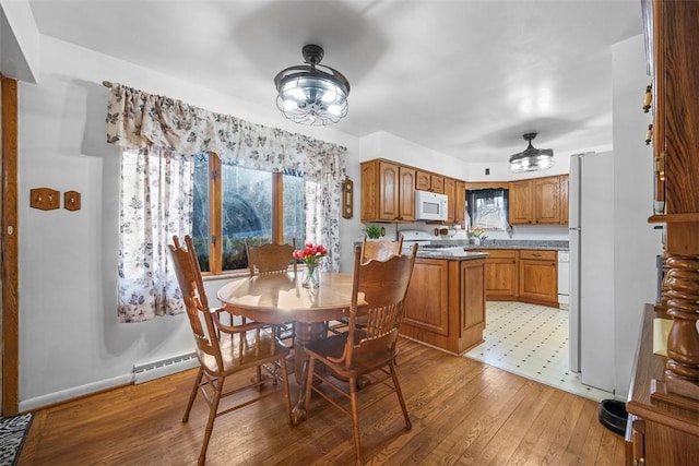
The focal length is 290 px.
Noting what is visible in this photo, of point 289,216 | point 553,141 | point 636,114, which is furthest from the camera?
point 553,141

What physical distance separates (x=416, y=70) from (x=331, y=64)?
680mm

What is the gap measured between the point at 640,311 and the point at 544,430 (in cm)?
99

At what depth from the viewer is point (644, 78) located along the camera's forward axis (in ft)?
6.12

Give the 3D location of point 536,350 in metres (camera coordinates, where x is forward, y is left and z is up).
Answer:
(2.72, -1.75, -1.10)

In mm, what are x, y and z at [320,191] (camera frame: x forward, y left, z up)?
(3422, 340, 487)

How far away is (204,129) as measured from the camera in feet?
8.23

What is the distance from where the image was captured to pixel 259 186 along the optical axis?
3121mm

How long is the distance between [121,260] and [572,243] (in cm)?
343

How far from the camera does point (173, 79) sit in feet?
8.05

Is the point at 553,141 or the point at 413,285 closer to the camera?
the point at 413,285

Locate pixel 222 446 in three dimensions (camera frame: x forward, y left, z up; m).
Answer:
(1.53, 0.67, -1.12)

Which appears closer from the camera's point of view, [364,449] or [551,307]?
[364,449]

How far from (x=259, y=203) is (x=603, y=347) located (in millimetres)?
3183

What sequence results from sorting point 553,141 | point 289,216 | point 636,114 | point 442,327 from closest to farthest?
1. point 636,114
2. point 442,327
3. point 289,216
4. point 553,141

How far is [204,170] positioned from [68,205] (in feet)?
3.32

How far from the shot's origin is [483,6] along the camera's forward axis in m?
1.68

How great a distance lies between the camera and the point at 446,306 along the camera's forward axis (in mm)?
2711

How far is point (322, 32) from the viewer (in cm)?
190

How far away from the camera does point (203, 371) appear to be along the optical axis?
160 centimetres

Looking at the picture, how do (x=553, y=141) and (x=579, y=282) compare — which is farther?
(x=553, y=141)

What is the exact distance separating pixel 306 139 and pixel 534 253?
12.5 ft

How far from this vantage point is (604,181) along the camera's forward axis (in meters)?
2.12
